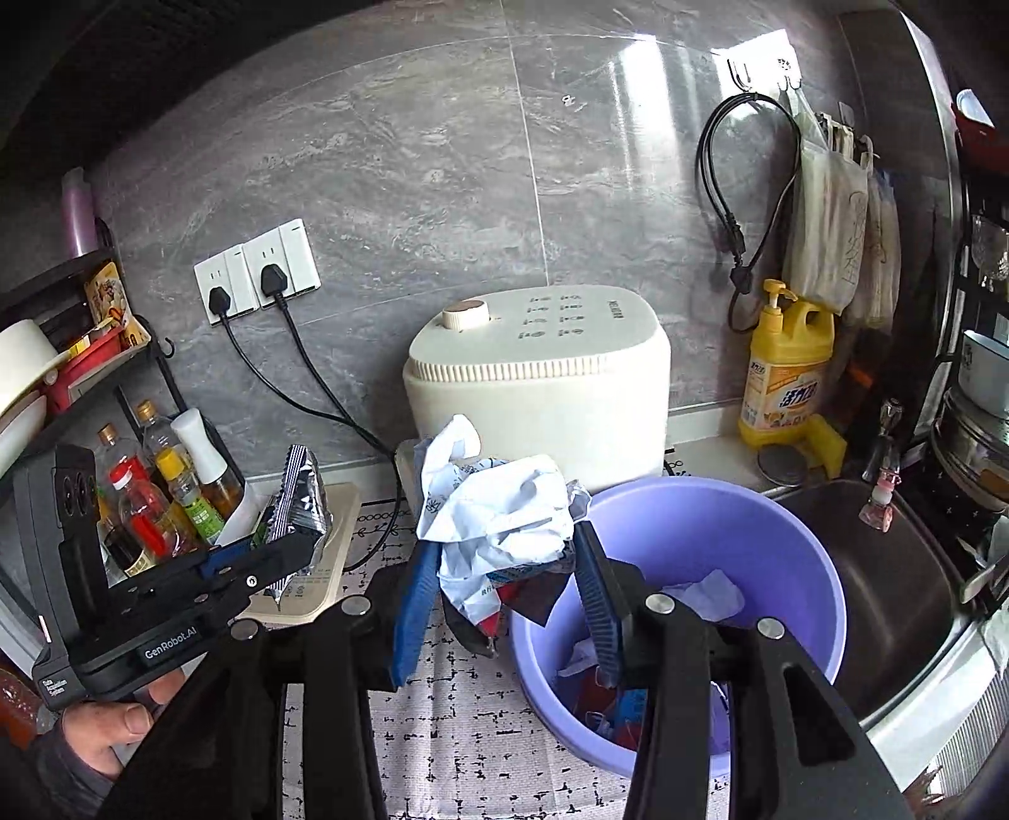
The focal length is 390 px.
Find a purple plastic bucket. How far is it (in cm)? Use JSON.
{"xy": [685, 528], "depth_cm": 25.4}
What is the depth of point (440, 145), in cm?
31.9
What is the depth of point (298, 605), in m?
0.35
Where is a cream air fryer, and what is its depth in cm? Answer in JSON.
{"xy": [559, 371], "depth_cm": 22.1}
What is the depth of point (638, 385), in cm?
22.8
